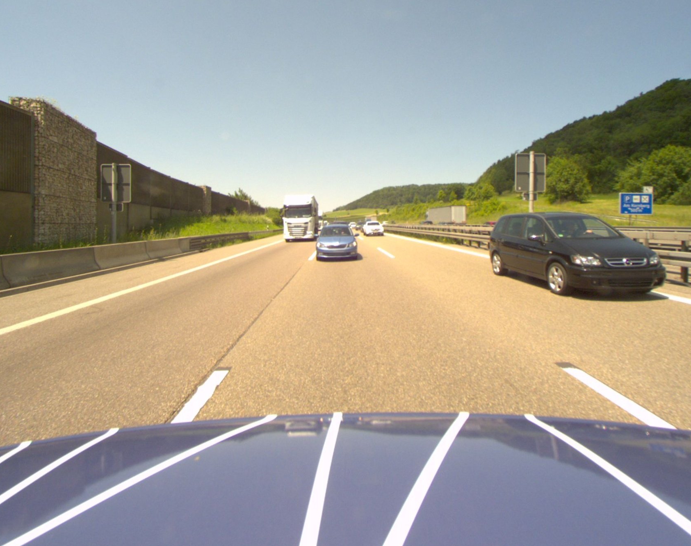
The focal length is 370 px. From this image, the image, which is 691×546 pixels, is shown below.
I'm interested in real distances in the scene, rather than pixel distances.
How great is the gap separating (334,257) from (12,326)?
9.79 meters

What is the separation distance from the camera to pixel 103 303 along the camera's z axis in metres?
8.35

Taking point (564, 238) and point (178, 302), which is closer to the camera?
point (178, 302)

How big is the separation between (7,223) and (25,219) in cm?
71

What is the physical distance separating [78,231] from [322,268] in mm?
10861

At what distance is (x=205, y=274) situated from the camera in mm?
12768

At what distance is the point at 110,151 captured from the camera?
19.2 metres

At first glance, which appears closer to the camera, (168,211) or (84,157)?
(84,157)

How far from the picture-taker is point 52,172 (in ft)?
42.7

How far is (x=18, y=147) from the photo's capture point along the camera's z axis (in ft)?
37.8

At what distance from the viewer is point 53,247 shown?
42.1ft

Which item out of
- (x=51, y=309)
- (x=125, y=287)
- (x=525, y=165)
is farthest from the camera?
(x=525, y=165)

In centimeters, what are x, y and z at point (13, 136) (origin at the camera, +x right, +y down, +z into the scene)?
(-1067, -437, 1130)

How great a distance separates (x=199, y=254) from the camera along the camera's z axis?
2125 centimetres

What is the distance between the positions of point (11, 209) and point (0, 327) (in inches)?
291

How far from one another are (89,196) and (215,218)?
79.9 feet

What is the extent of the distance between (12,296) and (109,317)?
429 cm

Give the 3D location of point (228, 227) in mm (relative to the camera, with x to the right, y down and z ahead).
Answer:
(-13509, -5406, 42303)

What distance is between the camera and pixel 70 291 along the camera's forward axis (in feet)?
32.7

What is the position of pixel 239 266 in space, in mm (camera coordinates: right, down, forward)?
(-4198, -311, 14709)

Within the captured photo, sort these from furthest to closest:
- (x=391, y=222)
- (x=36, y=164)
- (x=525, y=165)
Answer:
(x=391, y=222) → (x=525, y=165) → (x=36, y=164)

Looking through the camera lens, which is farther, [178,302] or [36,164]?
[36,164]

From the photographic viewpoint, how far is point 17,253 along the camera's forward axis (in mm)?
11749
